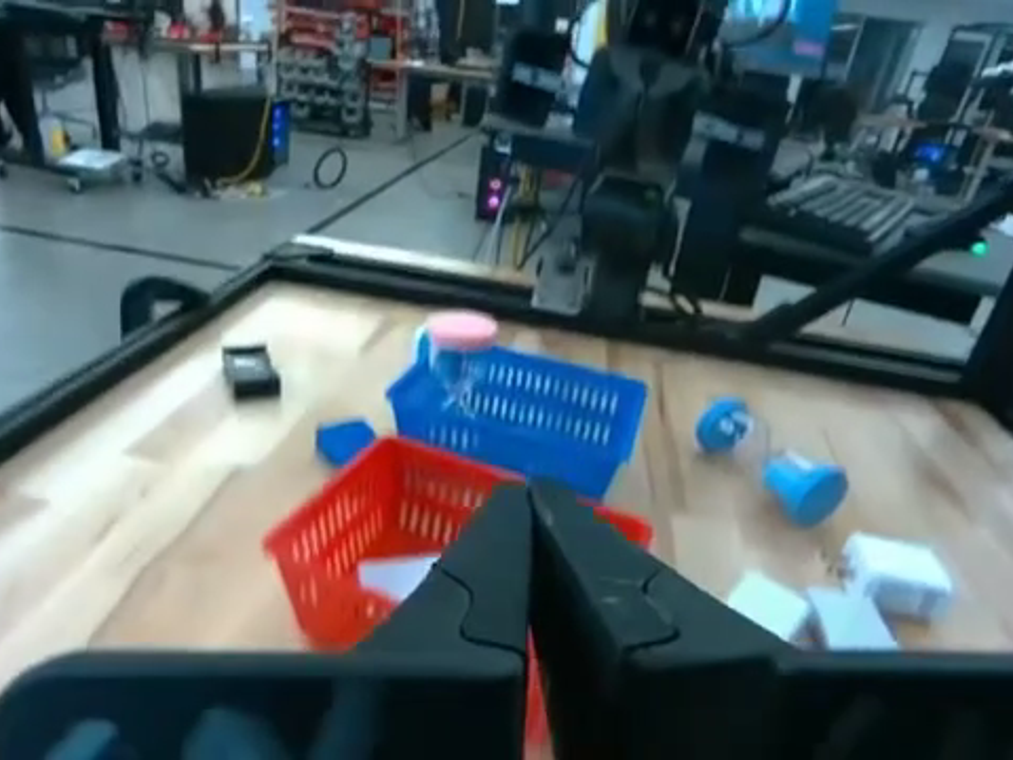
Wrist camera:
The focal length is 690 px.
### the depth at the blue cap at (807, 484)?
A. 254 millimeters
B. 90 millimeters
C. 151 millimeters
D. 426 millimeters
D

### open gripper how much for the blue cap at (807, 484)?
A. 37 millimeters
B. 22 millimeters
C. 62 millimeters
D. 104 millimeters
A

